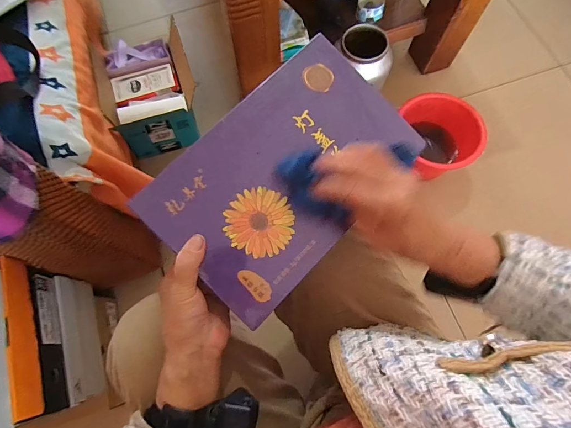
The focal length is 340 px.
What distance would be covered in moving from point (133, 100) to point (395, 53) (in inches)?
28.94

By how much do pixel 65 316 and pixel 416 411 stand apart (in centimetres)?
57.4

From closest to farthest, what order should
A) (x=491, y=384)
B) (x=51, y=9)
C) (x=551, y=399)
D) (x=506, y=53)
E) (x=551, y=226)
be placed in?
(x=551, y=399)
(x=491, y=384)
(x=51, y=9)
(x=551, y=226)
(x=506, y=53)

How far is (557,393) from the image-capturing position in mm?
197

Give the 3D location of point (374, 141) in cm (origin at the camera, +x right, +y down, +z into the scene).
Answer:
(9.5, -7.9, 37.7)

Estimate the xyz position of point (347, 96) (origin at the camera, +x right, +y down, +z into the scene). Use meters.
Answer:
(0.068, -0.131, 0.386)

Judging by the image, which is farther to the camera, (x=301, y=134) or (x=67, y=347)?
(x=67, y=347)

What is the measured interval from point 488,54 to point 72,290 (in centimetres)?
117.2

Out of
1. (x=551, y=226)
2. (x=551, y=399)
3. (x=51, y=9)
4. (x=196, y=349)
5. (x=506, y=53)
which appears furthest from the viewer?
(x=506, y=53)

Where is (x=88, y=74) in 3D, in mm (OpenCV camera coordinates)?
(-381, -270, 638)

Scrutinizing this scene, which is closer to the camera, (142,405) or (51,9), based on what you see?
(142,405)

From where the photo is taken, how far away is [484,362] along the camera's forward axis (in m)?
0.227

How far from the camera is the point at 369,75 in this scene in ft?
2.551

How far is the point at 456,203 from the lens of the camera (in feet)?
2.842

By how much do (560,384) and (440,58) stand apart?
91.7 cm

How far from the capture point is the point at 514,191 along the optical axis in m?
0.892

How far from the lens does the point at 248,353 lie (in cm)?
41.0

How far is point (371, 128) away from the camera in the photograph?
382 mm

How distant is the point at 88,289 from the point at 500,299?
680 mm

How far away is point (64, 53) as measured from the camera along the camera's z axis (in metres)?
0.591

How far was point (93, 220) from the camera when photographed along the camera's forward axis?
52.1cm

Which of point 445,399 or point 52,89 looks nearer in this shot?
point 445,399

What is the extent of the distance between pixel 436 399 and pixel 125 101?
880 mm
